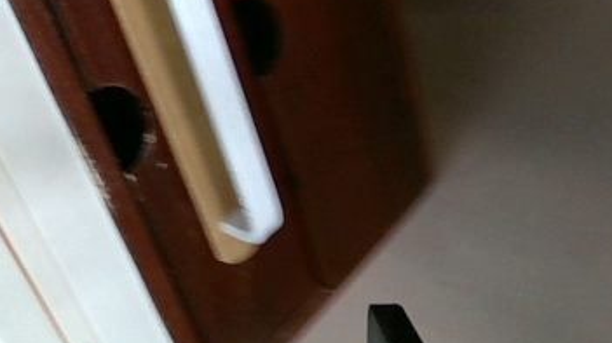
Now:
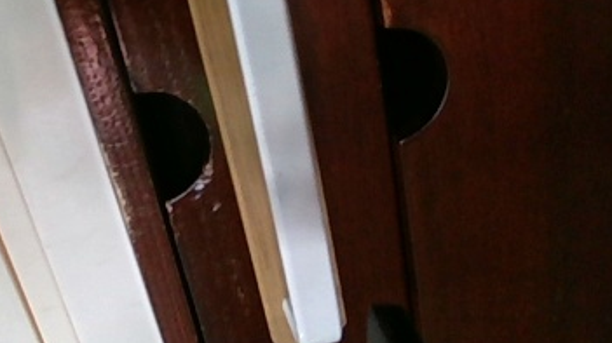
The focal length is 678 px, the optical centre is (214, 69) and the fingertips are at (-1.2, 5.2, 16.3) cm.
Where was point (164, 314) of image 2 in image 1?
[145, 269]
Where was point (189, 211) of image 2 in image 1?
[145, 177]
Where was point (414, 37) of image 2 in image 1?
[256, 2]
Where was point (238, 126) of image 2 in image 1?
[171, 95]
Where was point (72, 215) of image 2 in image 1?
[63, 208]
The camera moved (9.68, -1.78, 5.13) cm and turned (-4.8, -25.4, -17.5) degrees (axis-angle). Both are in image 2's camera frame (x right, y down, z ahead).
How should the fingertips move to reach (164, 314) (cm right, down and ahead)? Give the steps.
Same point in image 1: (145, 269)
Lens distortion: small
Without the rotation = (145, 269) rotated by (4.8, 25.4, 17.5) degrees = (397, 231)
Parallax in x = 397 - 164 = 233 px
Pixels from centre = 397 - 214 = 183 px
Depth = (focal length × move right - pixels from centre × move ahead) / parallax = (678 × 9.68 - 183 × 5.13) / 233 = (6563.04 - 938.79) / 233 = 5624.25 / 233 = 24.1 cm
Right of the camera = (x - centre x) × depth / focal length = (164 - 214) × 24.1 / 678 = -1.8 cm
Down from the camera = (y - centre y) × depth / focal length = (314 - 69) × 24.1 / 678 = 8.7 cm
From the fingertips = (right, down, depth) - fingertips = (-1.8, 8.7, 24.1) - (-1.2, 5.2, 16.3) = (-0.6, 3.5, 7.8) cm
Between the fingers? no
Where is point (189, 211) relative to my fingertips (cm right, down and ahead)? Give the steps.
Same point in image 1: (145, 177)
Lens distortion: small
Without the rotation = (145, 177) rotated by (4.8, 25.4, 17.5) degrees = (427, 144)
Parallax in x = 427 - 189 = 238 px
Pixels from centre = 427 - 214 = 213 px
Depth = (focal length × move right - pixels from centre × move ahead) / parallax = (678 × 9.68 - 213 × 5.13) / 238 = (6563.04 - 1092.69) / 238 = 5470.35 / 238 = 23.0 cm
Right of the camera = (x - centre x) × depth / focal length = (189 - 214) × 23.0 / 678 = -0.8 cm
Down from the camera = (y - centre y) × depth / focal length = (211 - 69) × 23.0 / 678 = 4.8 cm
From the fingertips = (right, down, depth) - fingertips = (-0.8, 4.8, 23.0) - (-1.2, 5.2, 16.3) = (0.4, -0.4, 6.7) cm
Between the fingers? no
